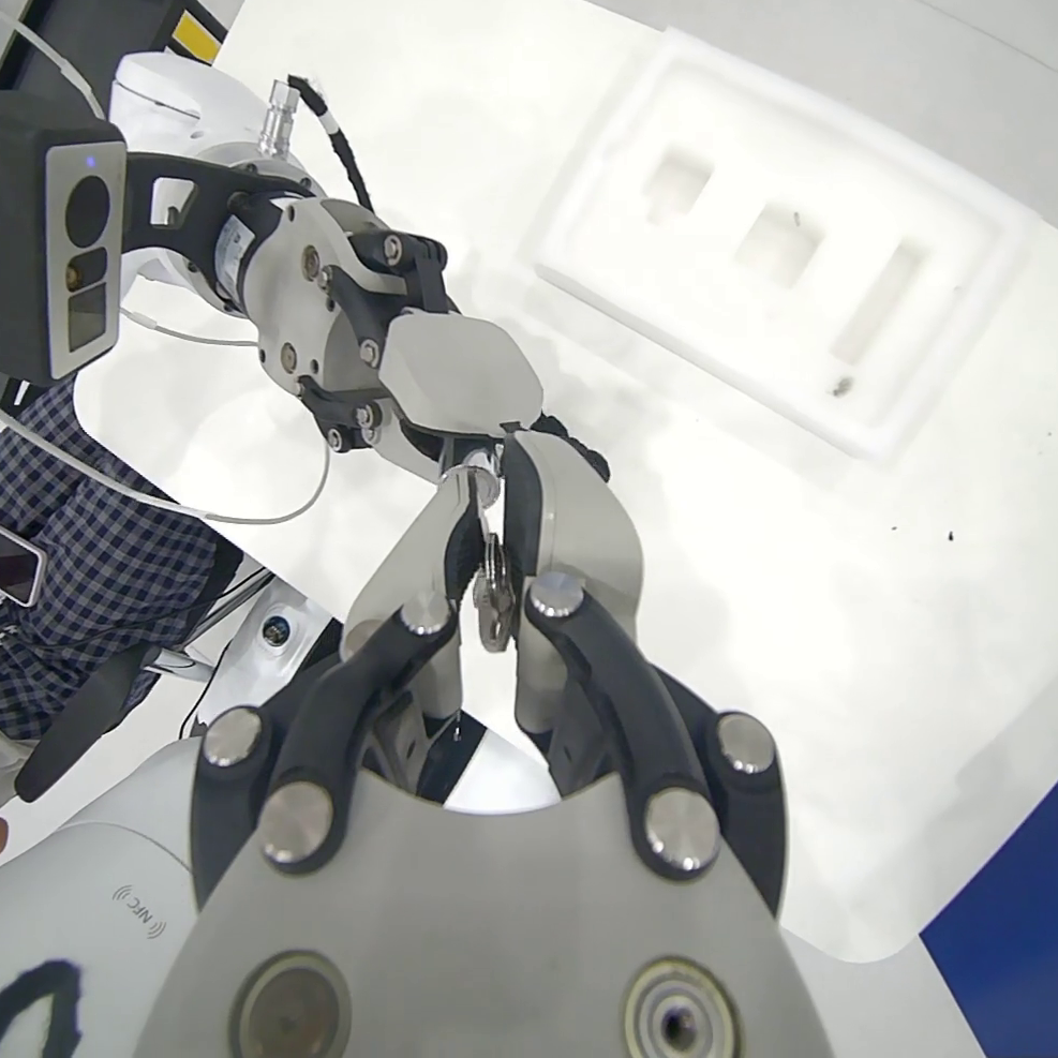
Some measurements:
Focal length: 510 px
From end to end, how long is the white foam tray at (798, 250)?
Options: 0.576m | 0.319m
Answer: 0.319m
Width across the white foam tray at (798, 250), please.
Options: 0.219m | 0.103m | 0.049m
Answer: 0.219m
